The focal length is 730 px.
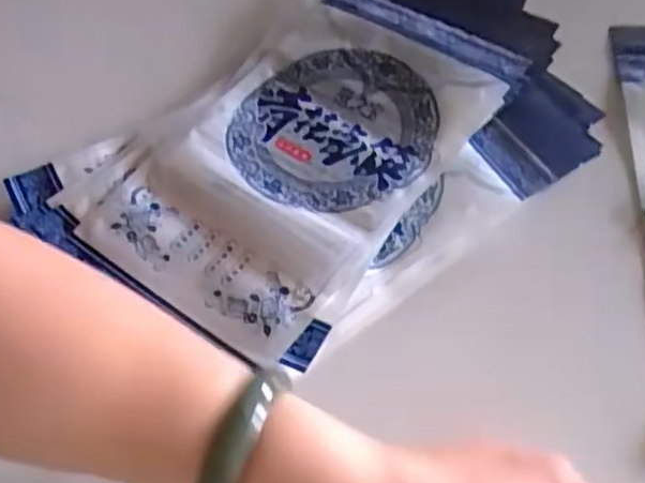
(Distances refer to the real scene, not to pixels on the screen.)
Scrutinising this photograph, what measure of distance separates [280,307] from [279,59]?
17.8 cm

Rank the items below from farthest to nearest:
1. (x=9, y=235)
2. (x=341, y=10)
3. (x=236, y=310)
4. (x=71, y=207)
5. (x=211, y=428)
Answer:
1. (x=341, y=10)
2. (x=71, y=207)
3. (x=236, y=310)
4. (x=9, y=235)
5. (x=211, y=428)

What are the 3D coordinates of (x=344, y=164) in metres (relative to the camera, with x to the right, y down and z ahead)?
(0.013, -0.044, 0.431)

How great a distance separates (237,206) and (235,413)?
17.1cm

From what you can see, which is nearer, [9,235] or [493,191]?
[9,235]

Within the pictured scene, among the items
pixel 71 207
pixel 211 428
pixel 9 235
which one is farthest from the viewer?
pixel 71 207

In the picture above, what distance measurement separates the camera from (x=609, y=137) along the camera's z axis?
1.495 ft

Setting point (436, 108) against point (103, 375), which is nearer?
point (103, 375)

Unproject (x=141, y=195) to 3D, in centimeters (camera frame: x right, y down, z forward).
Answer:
(-10.4, -2.6, 43.0)

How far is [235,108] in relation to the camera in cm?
46.3

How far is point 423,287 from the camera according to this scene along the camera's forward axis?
40.5cm

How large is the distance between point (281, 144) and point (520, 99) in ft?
0.490

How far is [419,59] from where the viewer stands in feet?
1.516

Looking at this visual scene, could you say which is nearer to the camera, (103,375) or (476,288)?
(103,375)

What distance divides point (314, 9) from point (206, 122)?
11.4 centimetres

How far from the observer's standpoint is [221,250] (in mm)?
406

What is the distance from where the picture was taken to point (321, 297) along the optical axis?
1.249 ft

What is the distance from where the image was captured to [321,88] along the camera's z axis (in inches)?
18.46

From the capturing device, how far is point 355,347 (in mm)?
388

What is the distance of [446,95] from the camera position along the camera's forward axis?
17.50 inches

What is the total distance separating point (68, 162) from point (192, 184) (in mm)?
84

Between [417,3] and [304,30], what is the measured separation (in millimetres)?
75

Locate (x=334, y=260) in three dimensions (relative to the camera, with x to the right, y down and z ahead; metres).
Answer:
(0.007, 0.011, 0.389)
